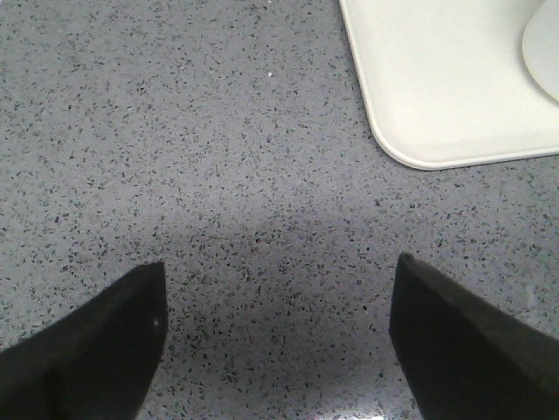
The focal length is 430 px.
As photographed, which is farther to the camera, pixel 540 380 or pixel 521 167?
pixel 521 167

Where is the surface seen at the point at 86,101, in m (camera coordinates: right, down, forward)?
(-0.119, -0.054, 0.264)

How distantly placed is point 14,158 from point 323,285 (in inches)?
7.50

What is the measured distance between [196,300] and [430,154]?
0.161 m

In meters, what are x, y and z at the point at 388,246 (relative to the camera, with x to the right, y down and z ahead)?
(0.061, 0.031, 0.242)

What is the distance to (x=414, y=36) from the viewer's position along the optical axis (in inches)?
11.58

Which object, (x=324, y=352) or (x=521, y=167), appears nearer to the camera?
(x=324, y=352)

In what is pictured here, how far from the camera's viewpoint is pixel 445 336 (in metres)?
0.088

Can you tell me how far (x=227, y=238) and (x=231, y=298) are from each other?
0.108 ft

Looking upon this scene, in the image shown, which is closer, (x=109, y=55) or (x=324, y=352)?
(x=324, y=352)

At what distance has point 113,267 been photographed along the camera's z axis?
23.0 centimetres

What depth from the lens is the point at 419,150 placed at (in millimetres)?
262

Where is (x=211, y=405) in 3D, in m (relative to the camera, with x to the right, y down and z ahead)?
(-0.033, 0.104, 0.209)

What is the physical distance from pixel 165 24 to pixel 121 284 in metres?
0.236

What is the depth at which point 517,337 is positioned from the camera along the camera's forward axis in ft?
0.244

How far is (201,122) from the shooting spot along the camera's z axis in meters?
0.263

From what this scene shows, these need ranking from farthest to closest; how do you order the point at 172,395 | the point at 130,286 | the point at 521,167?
the point at 521,167, the point at 172,395, the point at 130,286

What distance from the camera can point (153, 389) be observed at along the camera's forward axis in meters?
0.210

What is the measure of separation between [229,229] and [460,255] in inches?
5.16

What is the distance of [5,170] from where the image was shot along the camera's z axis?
0.246 meters

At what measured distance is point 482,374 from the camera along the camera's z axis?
76 mm

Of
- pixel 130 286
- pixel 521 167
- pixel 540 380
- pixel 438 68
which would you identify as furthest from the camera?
pixel 438 68

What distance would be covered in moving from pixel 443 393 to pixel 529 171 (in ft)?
0.720
